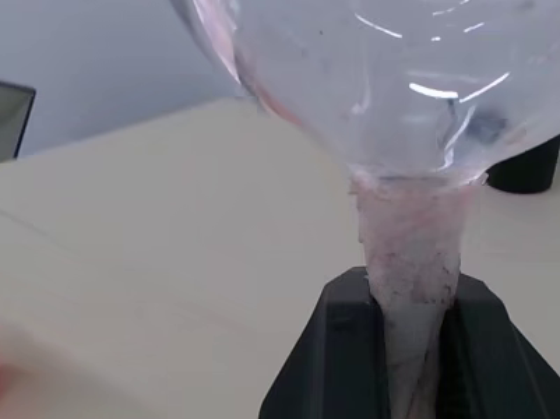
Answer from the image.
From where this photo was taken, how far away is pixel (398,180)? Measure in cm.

around 7.1 centimeters

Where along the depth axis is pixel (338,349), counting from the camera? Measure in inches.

around 2.6 inches

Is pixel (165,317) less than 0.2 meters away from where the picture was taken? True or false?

false

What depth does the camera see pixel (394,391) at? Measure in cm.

around 7.7 centimeters

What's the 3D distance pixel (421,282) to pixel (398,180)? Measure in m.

around 0.014 meters

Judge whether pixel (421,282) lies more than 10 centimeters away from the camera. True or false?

false

